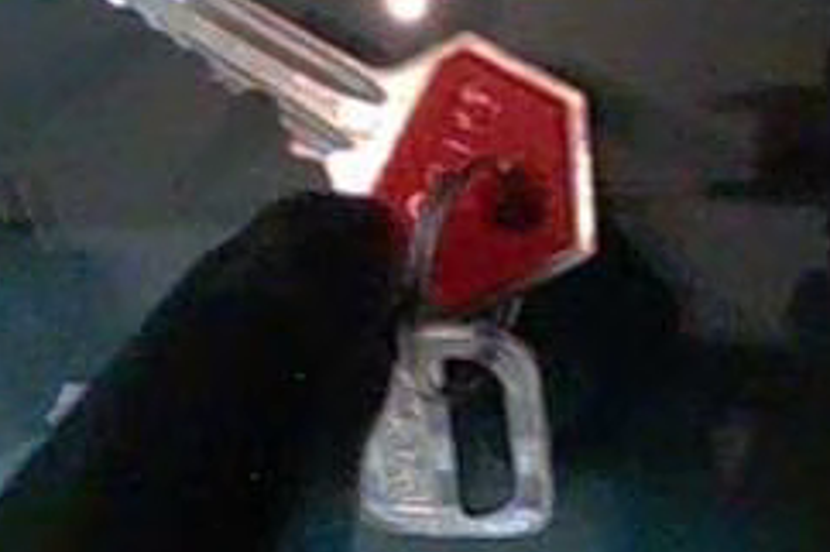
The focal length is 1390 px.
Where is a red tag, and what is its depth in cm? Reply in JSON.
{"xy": [523, 217], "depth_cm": 11.9}
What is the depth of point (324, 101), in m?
0.126
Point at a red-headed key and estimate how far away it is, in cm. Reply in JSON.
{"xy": [454, 111], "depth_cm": 12.2}
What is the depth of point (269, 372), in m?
0.076
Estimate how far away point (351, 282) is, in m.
0.090
